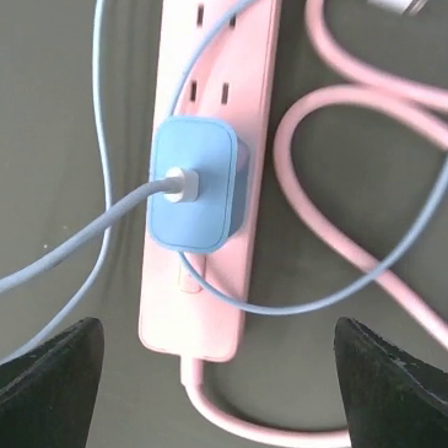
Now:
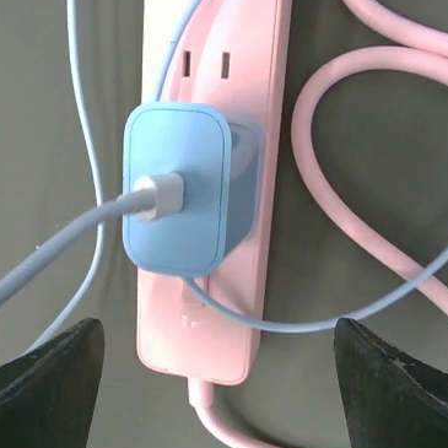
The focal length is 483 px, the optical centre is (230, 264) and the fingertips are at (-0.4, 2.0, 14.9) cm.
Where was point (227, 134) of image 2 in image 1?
[233, 140]
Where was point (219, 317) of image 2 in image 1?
[212, 299]
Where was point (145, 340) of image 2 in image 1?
[146, 322]
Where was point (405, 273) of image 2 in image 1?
[365, 266]
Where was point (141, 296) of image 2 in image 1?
[145, 283]
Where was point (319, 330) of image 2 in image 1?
[297, 313]
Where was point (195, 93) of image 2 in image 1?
[200, 115]
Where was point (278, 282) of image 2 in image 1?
[259, 276]
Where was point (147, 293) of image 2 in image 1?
[151, 280]
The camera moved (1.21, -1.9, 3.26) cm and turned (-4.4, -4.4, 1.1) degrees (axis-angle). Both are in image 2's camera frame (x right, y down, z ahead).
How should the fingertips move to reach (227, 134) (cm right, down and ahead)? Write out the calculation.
In image 1: (233, 140)
Lens distortion: small
Corrected for the turn = (233, 140) rotated by (4.4, 4.4, -1.1) degrees = (268, 99)
Shift in x = 268 - 227 = 41 px
Pixels from centre = 268 - 230 = 38 px
Depth = (focal length · move right - pixels from centre · move ahead) / shift = (483 · 1.21 - 38 · 3.26) / 41 = (584.43 - 123.88) / 41 = 460.55 / 41 = 11.2 cm
Right of the camera = (x - centre x) · depth / focal length = (227 - 230) · 11.2 / 483 = -0.1 cm
Down from the camera = (y - centre y) · depth / focal length = (134 - 264) · 11.2 / 483 = -3.0 cm
Offset = (right, down, depth) - fingertips = (-0.1, -3.0, 11.2) - (-0.4, 2.0, 14.9) = (0.3, -5.0, -3.7) cm
Between the fingers? no
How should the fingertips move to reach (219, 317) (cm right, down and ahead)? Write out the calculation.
In image 1: (212, 299)
Lens distortion: small
Corrected for the turn = (212, 299) rotated by (4.4, 4.4, -1.1) degrees = (249, 262)
Shift in y = 262 - 317 = -55 px
Pixels from centre = 262 - 264 = -2 px
Depth = (focal length · move down - pixels from centre · move ahead) / shift = (483 · (-1.9) - (-2) · 3.26) / (-55) = (-917.7 - (-6.52)) / (-55) = -911.18 / (-55) = 16.6 cm
Right of the camera = (x - centre x) · depth / focal length = (219 - 230) · 16.6 / 483 = -0.4 cm
Down from the camera = (y - centre y) · depth / focal length = (317 - 264) · 16.6 / 483 = 1.8 cm
Offset = (right, down, depth) - fingertips = (-0.4, 1.8, 16.6) - (-0.4, 2.0, 14.9) = (0.0, -0.2, 1.7) cm
Between the fingers? maybe
